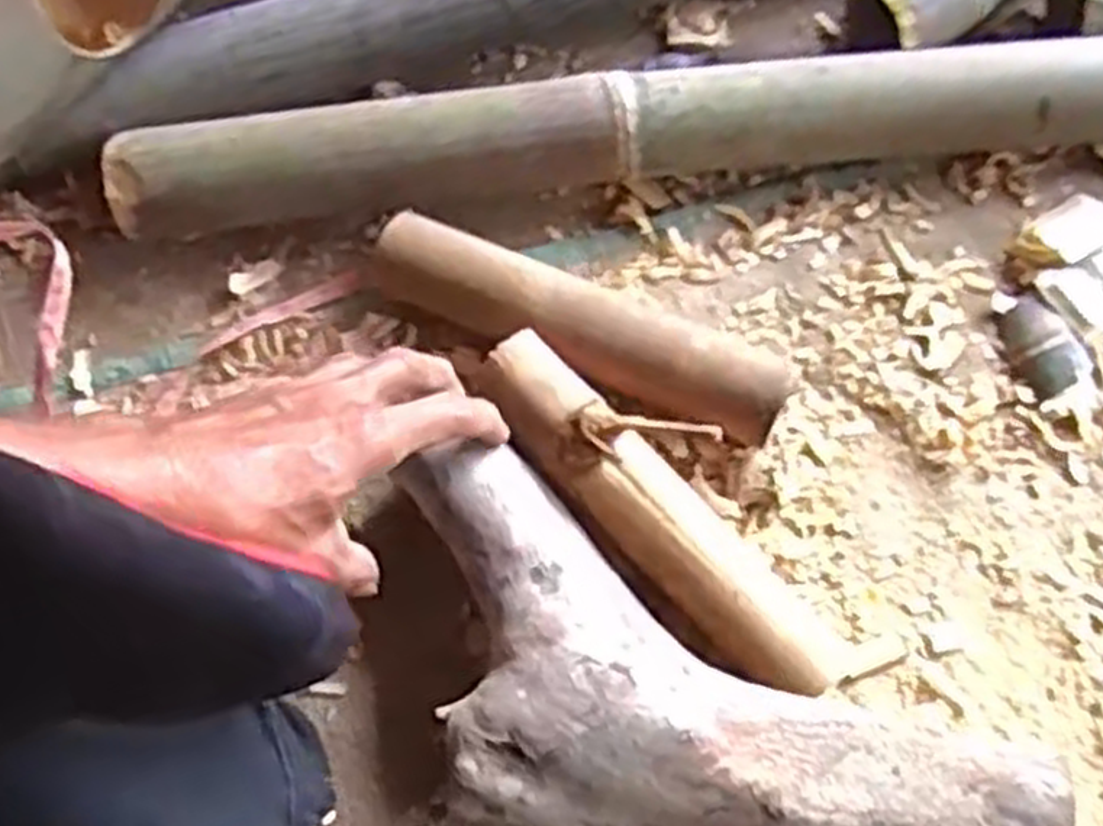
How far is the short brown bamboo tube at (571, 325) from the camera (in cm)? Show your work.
Edge pixels: (374, 242), (780, 413)
Physical size ≈ 24.5 cm
Size in the image = sqrt((780 - 374)^2 + (413 - 242)^2) = 441 px
Focal length ≈ 1160 px
Distance = focal length * physical size / size in the image = 1160 * 24.5 / 441 = 64.4 cm
